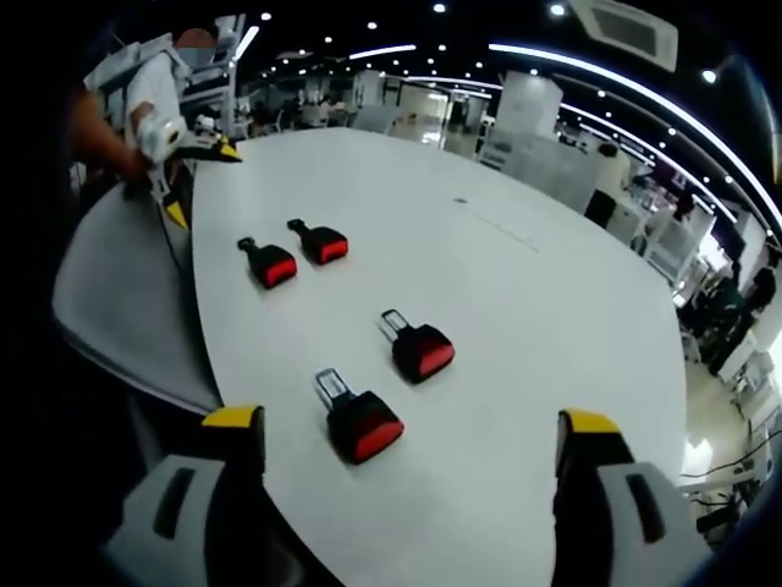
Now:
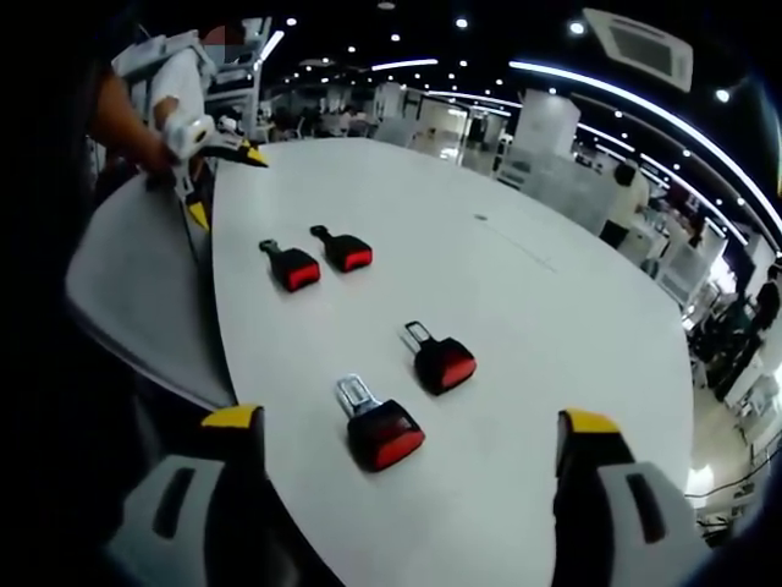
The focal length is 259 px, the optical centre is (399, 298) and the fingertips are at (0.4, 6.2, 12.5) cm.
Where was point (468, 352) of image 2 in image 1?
[445, 339]
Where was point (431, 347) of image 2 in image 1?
[408, 335]
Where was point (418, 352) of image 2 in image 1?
[395, 341]
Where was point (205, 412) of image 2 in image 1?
[196, 415]
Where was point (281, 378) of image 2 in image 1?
[263, 376]
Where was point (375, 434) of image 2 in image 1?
[354, 426]
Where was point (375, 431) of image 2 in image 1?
[354, 422]
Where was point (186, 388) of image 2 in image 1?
[172, 393]
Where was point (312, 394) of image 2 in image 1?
[293, 389]
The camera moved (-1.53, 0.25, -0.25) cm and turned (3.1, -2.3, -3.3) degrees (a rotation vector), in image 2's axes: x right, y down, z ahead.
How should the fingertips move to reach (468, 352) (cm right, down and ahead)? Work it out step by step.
Match in image 1: (445, 339)
Lens distortion: too large to triangulate
Depth by eye ≈ 24.7 cm
Right of the camera ≈ 6.9 cm
Down from the camera ≈ 5.4 cm
From the fingertips = (right, down, depth) - fingertips = (6.9, 5.4, 24.7) - (0.4, 6.2, 12.5) = (6.5, -0.8, 12.2) cm
Would closing now pinch that exact spot? no
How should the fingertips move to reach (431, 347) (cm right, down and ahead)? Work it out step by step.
Match in image 1: (408, 335)
Lens distortion: small
Corrected for the turn = (408, 335) rotated by (-3.1, 2.3, 3.3) degrees = (416, 350)
Disparity in x = 416 - 431 = -15 px
Pixels from centre = 416 - 399 = 17 px
Depth = (focal length · move right - pixels from centre · move ahead) / disparity = (259 · (-1.53) - 17 · (-0.25)) / (-15) = (-396.27 - (-4.25)) / (-15) = -392.02 / (-15) = 26.1 cm
Right of the camera ≈ 3.3 cm
Down from the camera ≈ 5.1 cm
From the fingertips = (right, down, depth) - fingertips = (3.3, 5.1, 26.1) - (0.4, 6.2, 12.5) = (2.9, -1.1, 13.6) cm
Would closing now pinch that exact spot? no
